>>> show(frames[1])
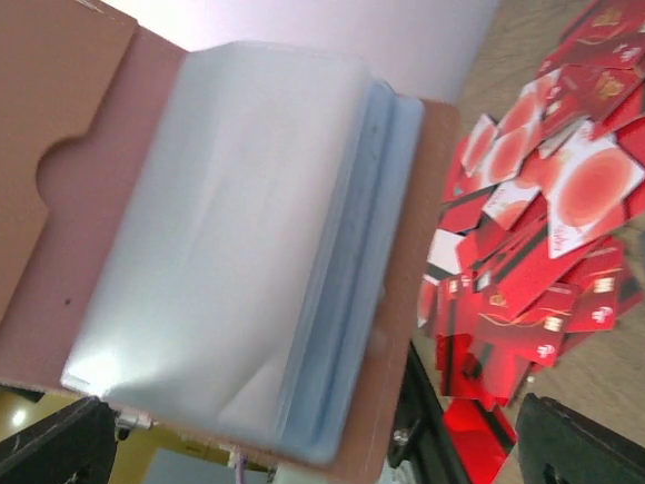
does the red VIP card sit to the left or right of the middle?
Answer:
right
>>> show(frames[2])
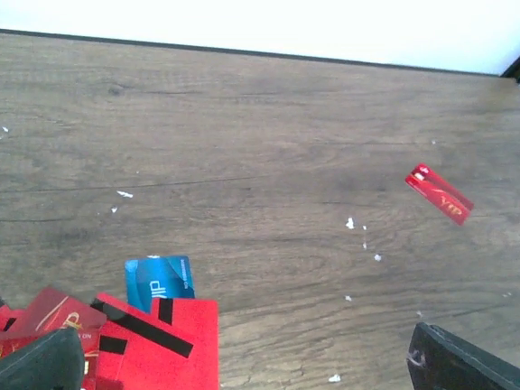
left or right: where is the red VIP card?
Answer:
right
